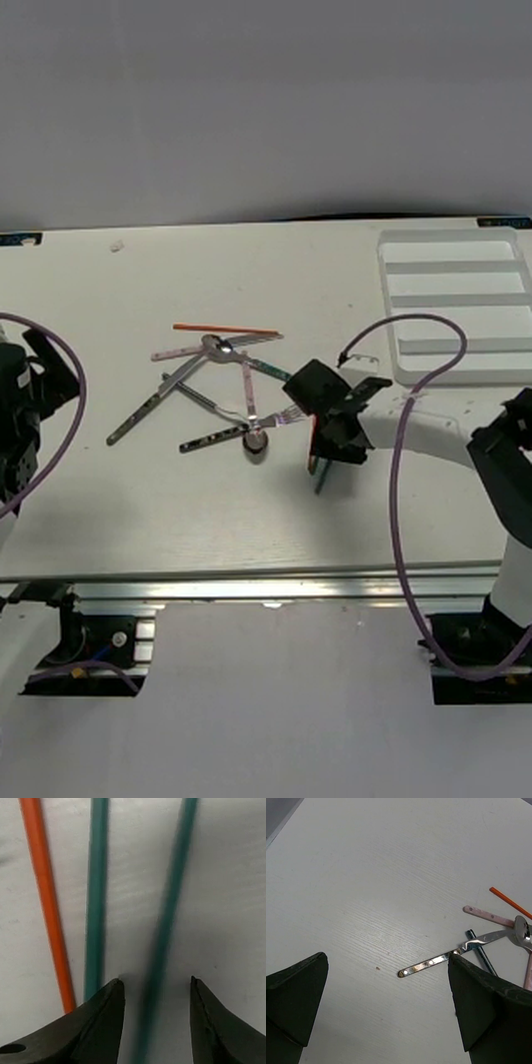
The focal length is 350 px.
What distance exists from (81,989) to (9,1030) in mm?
41

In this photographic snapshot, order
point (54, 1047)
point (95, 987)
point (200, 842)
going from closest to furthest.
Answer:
point (54, 1047) → point (200, 842) → point (95, 987)

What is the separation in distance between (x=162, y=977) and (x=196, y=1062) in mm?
43

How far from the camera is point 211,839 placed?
126 mm

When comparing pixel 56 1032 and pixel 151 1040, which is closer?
pixel 56 1032

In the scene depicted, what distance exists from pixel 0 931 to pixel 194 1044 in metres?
0.090

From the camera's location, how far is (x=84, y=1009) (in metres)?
0.107

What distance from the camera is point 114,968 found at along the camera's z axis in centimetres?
14.7

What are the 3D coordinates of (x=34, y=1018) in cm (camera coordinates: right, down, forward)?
(-4.5, 4.0, 16.0)

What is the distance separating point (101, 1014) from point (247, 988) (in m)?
0.070

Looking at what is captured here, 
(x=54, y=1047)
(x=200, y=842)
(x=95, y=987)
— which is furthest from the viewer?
(x=95, y=987)

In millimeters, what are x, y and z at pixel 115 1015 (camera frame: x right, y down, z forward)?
(-6, 30, 123)

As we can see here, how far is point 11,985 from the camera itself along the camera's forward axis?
0.156m

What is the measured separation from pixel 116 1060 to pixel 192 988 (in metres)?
0.040

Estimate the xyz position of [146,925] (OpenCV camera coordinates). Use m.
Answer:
(0.006, -0.002, 0.139)

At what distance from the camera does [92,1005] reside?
0.112 m

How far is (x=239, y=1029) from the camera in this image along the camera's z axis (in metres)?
0.088

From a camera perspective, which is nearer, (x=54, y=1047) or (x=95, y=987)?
(x=54, y=1047)

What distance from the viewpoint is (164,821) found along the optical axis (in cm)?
12.6

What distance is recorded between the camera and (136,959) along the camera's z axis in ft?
0.475

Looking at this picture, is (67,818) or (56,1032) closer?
(56,1032)

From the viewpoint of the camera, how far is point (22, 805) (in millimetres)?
129
